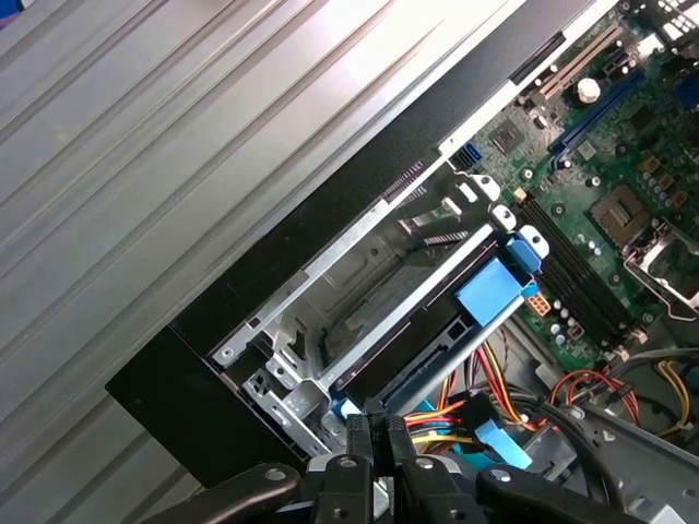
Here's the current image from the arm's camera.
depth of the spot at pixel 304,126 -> 34.7 centimetres
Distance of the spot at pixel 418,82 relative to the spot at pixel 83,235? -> 29.4 centimetres
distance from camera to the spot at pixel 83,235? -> 33.3 centimetres
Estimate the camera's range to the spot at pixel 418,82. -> 35.4 centimetres
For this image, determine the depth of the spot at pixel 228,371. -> 17.5 centimetres
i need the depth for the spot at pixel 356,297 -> 34.9 centimetres
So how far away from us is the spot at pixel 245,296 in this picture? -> 17.0 centimetres
